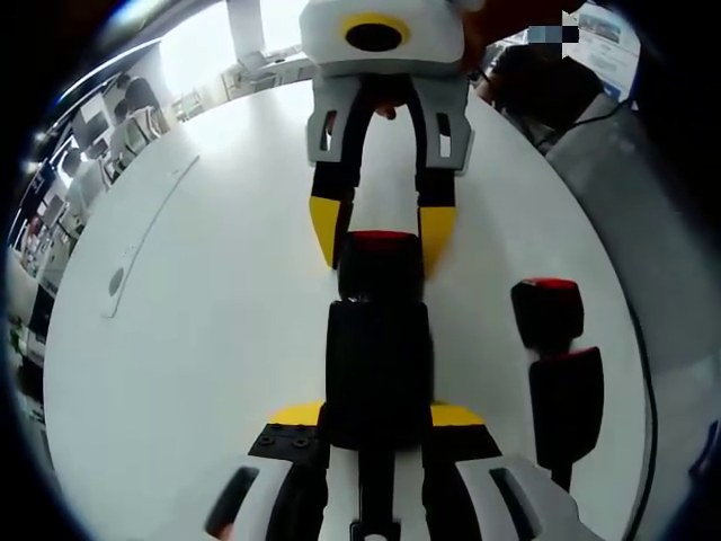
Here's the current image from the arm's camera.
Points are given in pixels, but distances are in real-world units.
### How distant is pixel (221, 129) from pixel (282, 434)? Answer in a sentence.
I'd say 0.533 metres.

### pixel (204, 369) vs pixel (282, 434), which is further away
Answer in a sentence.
The farther one is pixel (204, 369).

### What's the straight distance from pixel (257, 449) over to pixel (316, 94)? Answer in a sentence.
It's about 0.183 metres.

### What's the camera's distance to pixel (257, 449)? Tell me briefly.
Roughly 0.061 metres.

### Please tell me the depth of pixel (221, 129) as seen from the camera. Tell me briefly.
Estimated at 0.331 metres.

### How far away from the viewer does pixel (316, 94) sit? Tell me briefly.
Approximately 0.109 metres.

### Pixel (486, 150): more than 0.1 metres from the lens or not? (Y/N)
Y

